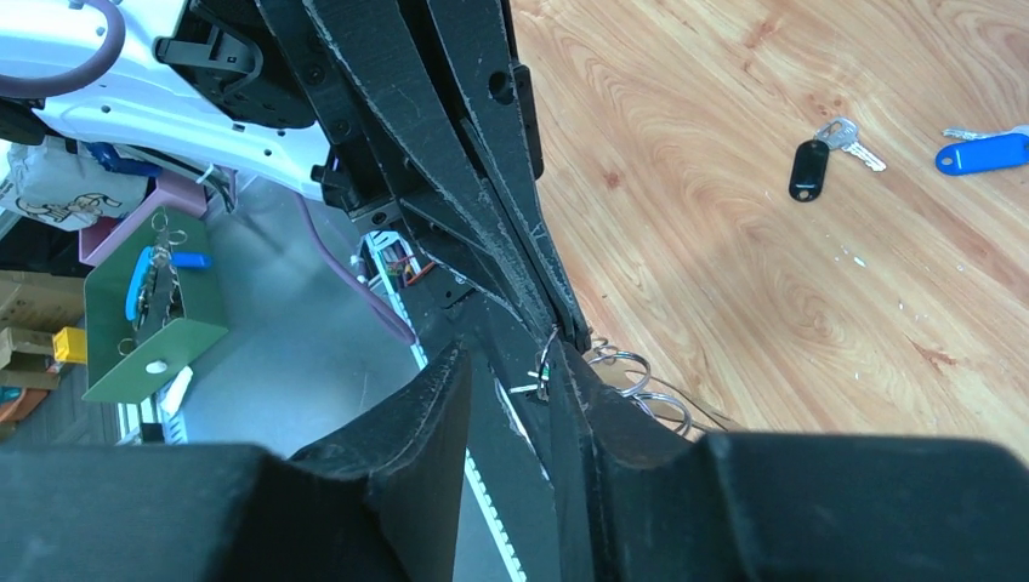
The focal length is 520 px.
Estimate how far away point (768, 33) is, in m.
0.43
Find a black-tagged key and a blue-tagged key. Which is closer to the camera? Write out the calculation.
Black-tagged key: at (812, 152), depth ≈ 38.3 cm
Blue-tagged key: at (998, 152), depth ≈ 33.1 cm
Comparison: 33.1 < 38.3
Answer: blue-tagged key
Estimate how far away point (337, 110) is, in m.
0.16
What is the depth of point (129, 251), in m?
0.71
